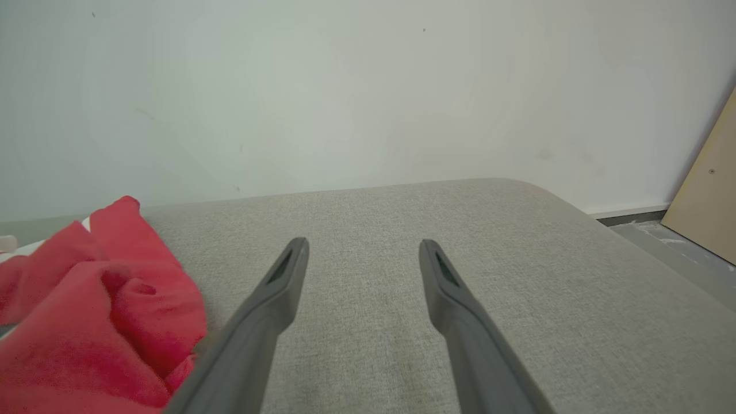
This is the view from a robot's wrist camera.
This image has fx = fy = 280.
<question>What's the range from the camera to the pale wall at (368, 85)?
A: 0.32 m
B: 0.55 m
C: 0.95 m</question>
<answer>B</answer>
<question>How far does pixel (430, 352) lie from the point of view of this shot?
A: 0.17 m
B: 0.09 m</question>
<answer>A</answer>
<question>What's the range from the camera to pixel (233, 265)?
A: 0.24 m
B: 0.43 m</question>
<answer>A</answer>
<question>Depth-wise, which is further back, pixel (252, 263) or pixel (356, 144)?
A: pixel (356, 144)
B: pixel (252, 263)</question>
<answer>A</answer>
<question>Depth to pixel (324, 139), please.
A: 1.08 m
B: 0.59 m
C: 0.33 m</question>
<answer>B</answer>
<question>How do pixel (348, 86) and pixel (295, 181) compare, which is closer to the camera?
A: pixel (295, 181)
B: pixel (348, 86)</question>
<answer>B</answer>
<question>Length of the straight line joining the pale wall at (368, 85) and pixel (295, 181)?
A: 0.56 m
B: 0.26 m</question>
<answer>B</answer>
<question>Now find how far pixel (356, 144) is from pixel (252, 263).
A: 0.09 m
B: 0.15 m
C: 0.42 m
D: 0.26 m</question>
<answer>C</answer>
